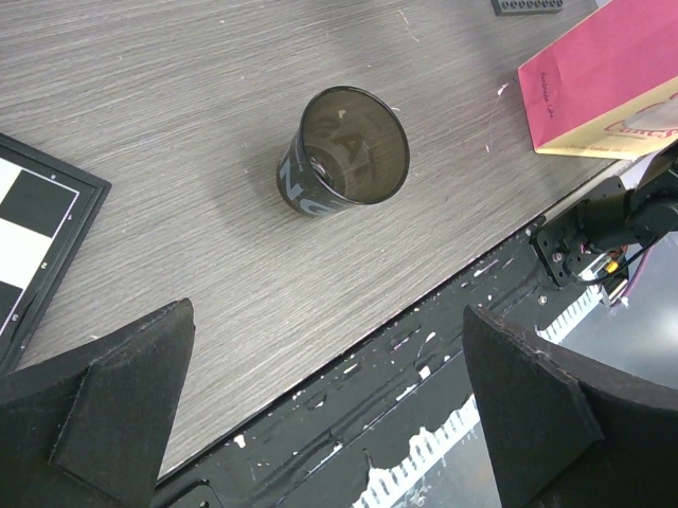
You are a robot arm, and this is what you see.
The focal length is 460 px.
The distance from the camera to pixel (665, 86) is 43.1 cm.
Between pixel (255, 98) and pixel (336, 459), the distance is 31.3 cm.
The Euclidean distance from pixel (351, 149) to pixel (236, 102) measures 10.8 cm.
A string stretched from pixel (665, 86) to pixel (220, 342) would measure 46.6 cm.
Measured from the camera, pixel (236, 102) is 39.0 cm away.
The camera depth at pixel (255, 98) is 39.9 cm.
The camera sees pixel (351, 149) at a depth of 37.7 cm.
The camera sees pixel (304, 470) at a depth of 35.8 cm.
